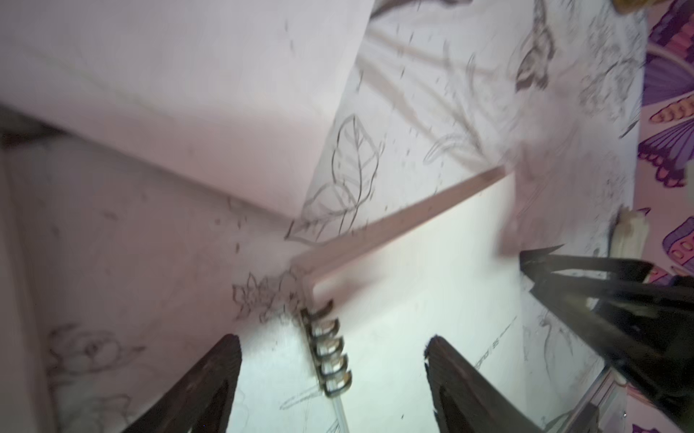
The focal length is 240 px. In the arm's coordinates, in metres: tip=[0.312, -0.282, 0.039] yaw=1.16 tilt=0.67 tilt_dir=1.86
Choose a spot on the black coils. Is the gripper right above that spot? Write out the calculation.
Black coils: at (329, 356)
Going straight down, the gripper lands at: (311, 324)
Error right in the image ≈ 0.010 m
Error up in the image ≈ -0.018 m
Image right, in the arm's axes = (cos(yaw), sin(yaw)) = (cos(1.16), sin(1.16)) = (0.399, 0.917)
Image up, in the arm's axes = (-sin(yaw), cos(yaw)) = (-0.917, 0.399)
Move = error right · image right + error up · image up = 0.010 · (0.399, 0.917) + (-0.018) · (-0.917, 0.399) = (0.020, 0.002) m
Target = tip + move = (0.312, -0.282) + (0.020, 0.002) = (0.332, -0.280) m
Length of the move = √(0.020² + 0.002²) = 0.02010 m
Lined up (within 0.02 m)? 0.02010 ≥ 0.02, so no
